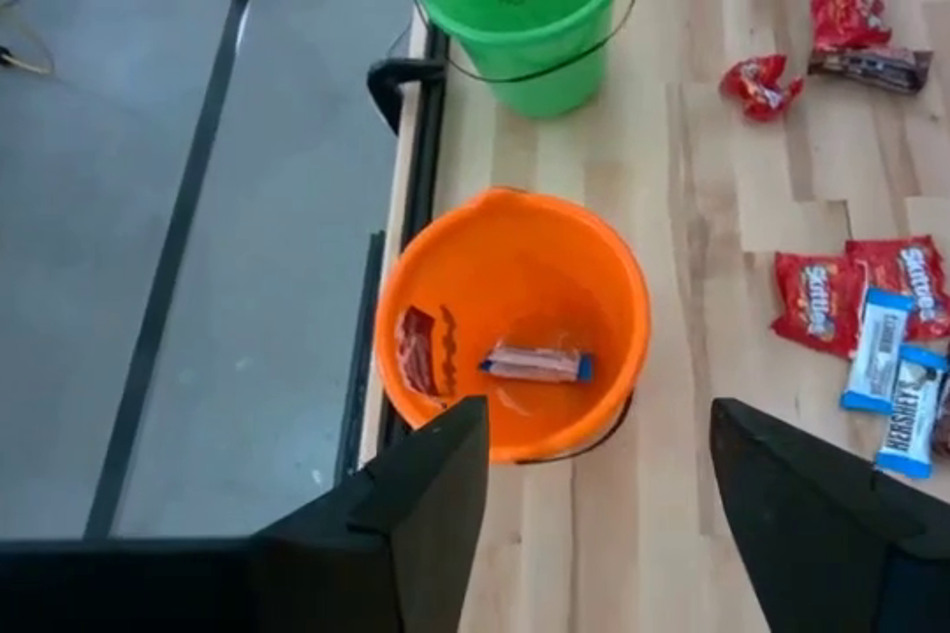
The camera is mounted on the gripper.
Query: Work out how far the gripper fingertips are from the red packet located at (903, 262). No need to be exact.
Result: Measured from the fingertips, the red packet located at (903, 262) is 43cm away.
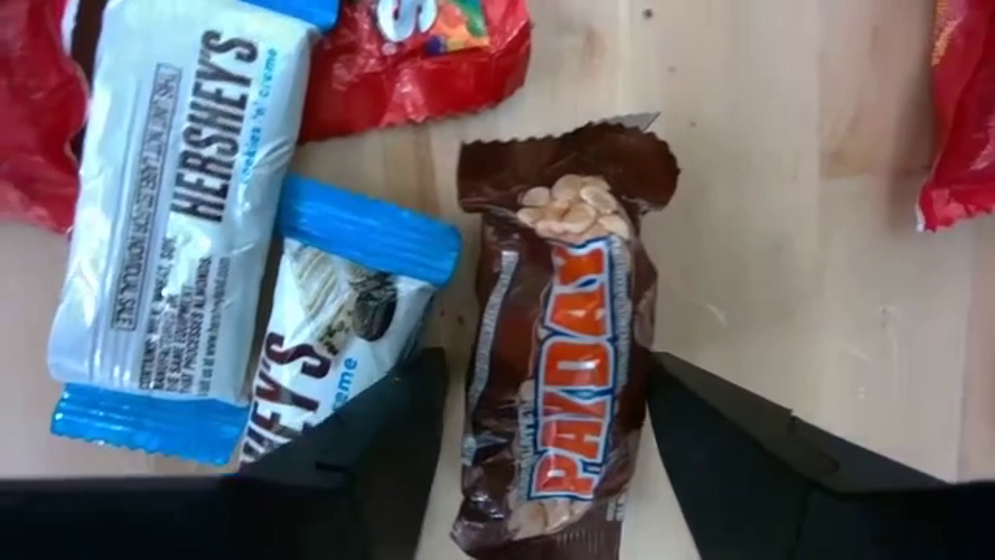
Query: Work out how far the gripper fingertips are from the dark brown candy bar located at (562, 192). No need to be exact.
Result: Measured from the fingertips, the dark brown candy bar located at (562, 192) is 4cm away.
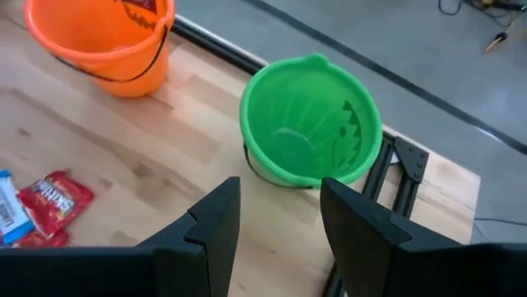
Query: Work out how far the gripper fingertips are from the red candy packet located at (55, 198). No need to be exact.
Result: Measured from the fingertips, the red candy packet located at (55, 198) is 36cm away.
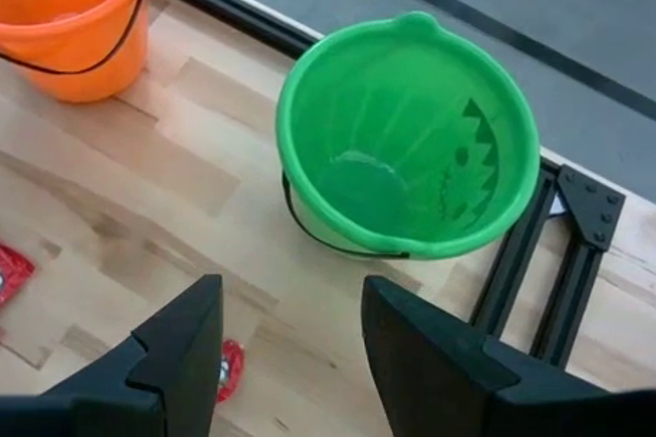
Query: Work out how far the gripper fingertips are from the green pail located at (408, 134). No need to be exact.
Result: Measured from the fingertips, the green pail located at (408, 134) is 32cm away.
